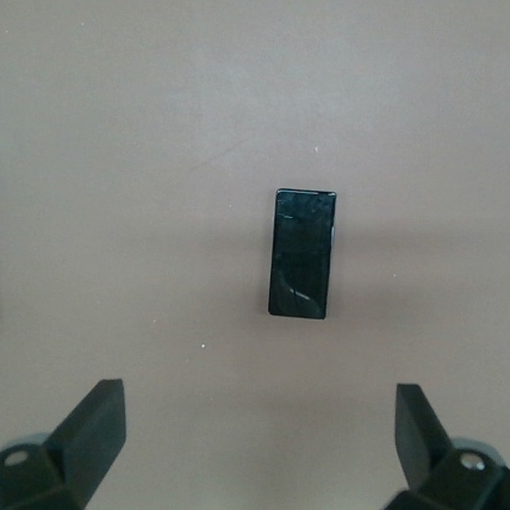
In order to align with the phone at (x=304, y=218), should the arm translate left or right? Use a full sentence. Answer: With respect to the fingers, the phone at (x=304, y=218) is located on the right.
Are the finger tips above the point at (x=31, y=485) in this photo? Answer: Yes.
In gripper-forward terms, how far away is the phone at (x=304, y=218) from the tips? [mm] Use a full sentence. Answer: In the pointing direction, the distance still to close between the jaws and the phone at (x=304, y=218) is 392 mm.
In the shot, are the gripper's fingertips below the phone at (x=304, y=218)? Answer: Yes.
